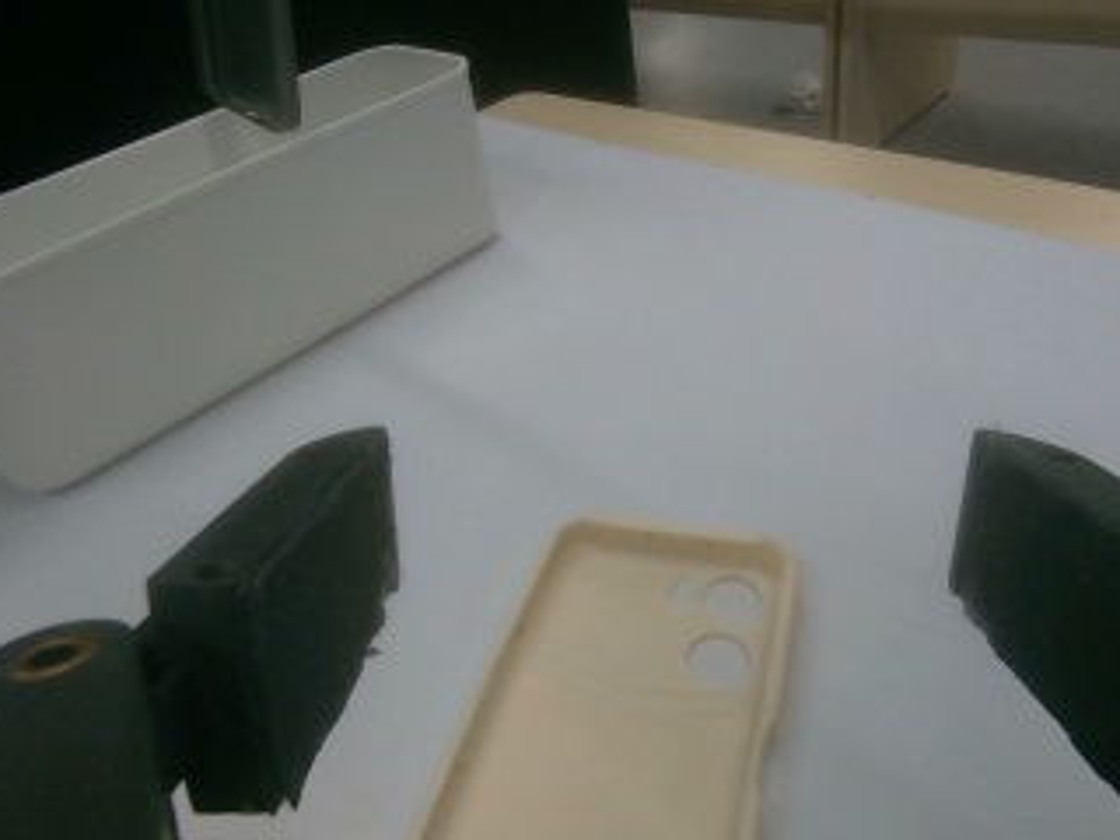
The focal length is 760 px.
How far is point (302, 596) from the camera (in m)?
0.072
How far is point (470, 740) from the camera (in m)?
0.215
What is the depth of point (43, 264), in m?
0.283
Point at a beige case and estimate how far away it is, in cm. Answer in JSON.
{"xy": [628, 705], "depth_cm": 21.5}
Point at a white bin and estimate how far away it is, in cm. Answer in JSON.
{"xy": [92, 302], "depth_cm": 30.0}
